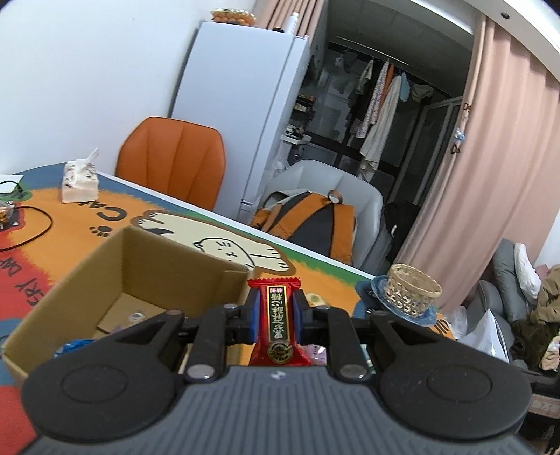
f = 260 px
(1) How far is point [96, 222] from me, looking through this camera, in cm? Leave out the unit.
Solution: 41.3
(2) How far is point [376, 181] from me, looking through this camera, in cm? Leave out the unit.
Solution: 322.2
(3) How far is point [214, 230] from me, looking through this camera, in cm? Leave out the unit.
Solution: 54.9
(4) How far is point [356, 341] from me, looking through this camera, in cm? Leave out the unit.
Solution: 7.5
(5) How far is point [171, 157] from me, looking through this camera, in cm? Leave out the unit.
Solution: 105.4
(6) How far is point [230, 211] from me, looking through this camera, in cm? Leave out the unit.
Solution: 125.9
